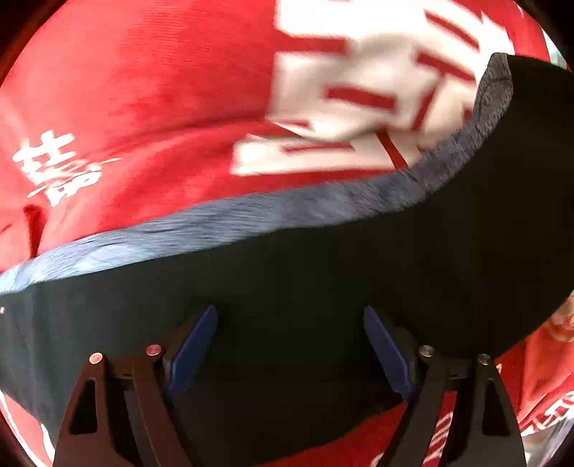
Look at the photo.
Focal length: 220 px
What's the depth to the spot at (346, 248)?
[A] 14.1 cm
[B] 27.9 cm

A

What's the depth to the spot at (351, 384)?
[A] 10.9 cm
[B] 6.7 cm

A

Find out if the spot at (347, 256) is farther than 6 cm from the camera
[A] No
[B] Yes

B

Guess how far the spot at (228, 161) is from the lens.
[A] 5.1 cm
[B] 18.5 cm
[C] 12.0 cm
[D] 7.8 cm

B

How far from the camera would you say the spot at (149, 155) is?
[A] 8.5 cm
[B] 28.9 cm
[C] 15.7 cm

C

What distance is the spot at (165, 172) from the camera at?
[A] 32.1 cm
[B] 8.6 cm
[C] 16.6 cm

C

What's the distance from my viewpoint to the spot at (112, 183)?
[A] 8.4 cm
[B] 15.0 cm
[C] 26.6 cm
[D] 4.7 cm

B

